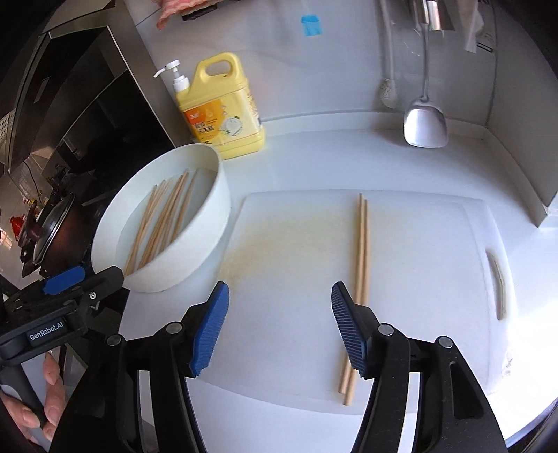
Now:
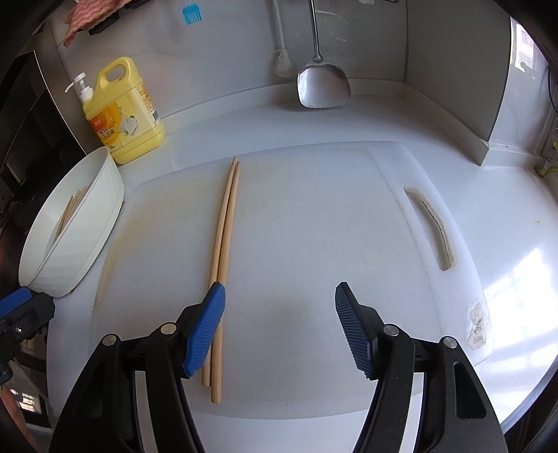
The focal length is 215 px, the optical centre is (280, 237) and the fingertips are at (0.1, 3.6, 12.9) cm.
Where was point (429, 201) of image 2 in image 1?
[500, 263]
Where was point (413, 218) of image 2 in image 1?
[488, 276]
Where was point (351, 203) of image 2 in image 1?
[451, 259]
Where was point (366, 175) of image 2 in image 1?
[461, 233]
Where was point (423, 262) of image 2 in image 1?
[488, 313]
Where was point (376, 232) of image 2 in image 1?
[465, 286]
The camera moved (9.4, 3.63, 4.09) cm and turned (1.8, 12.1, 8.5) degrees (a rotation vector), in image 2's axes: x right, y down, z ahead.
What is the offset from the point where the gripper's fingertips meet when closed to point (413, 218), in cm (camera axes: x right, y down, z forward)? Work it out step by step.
Same point in image 1: (488, 276)
Lens distortion: too large to triangulate
Depth by eye ≈ 17.0 cm
Right of the camera ≈ 12.3 cm
Down from the camera ≈ -1.8 cm
From the fingertips = (right, down, depth) - fingertips = (12.3, -1.8, 17.0) - (0.1, 3.6, 12.9) = (12.2, -5.4, 4.1) cm
Between the fingers? no
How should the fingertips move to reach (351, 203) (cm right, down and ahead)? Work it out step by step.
Same point in image 1: (451, 259)
Lens distortion: large, but it has little effect on this depth
Corrected for the turn = (451, 259) rotated by (-1.8, -12.1, -8.5) degrees = (389, 243)
Disparity in y = 243 - 203 = 40 px
Pixels from centre = 243 - 237 = 6 px
Depth = (focal length * move down - pixels from centre * move ahead) / disparity = (215 * 3.63 - 6 * 4.09) / 40 = (780.45 - 24.54) / 40 = 755.91 / 40 = 18.9 cm
Right of the camera ≈ 6.5 cm
Down from the camera ≈ -3.2 cm
From the fingertips = (right, down, depth) - fingertips = (6.5, -3.2, 18.9) - (0.1, 3.6, 12.9) = (6.4, -6.8, 6.0) cm
Between the fingers? no
